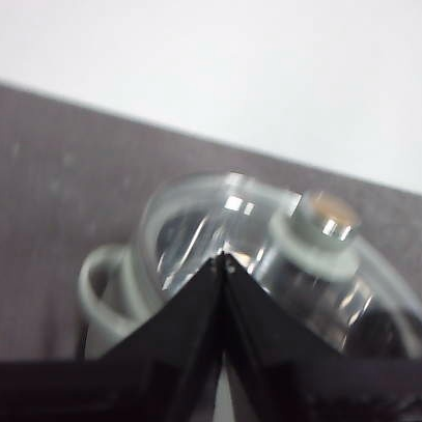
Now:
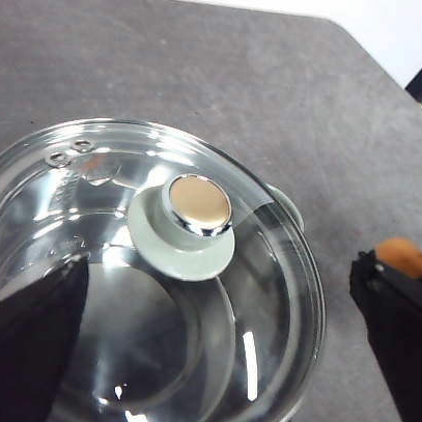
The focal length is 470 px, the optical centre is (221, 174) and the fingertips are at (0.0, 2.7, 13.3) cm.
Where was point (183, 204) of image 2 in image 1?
[320, 211]
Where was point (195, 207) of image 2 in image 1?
[330, 211]
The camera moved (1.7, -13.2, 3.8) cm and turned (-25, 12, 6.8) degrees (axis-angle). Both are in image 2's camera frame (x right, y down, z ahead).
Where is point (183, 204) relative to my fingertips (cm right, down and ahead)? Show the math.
In image 1: (320, 211)
Lens distortion: small
Corrected for the turn = (320, 211) rotated by (25, -12, -6.8) degrees = (213, -7)
Shift in y = -7 - 204 = -211 px
Pixels from centre = -7 - 174 = -181 px
Depth = (focal length · move down - pixels from centre · move ahead) / shift = (470 · (-13.2) - (-181) · 3.8) / (-211) = (-6204 - (-687.8)) / (-211) = -5516.2 / (-211) = 26.1 cm
Right of the camera = (x - centre x) · depth / focal length = (183 - 221) · 26.1 / 470 = -2.1 cm
Down from the camera = (y - centre y) · depth / focal length = (204 - 174) · 26.1 / 470 = 1.7 cm
Offset = (right, down, depth) - fingertips = (-2.1, 1.7, 26.1) - (0.0, 2.7, 13.3) = (-2.1, -1.0, 12.8) cm
Between the fingers? no
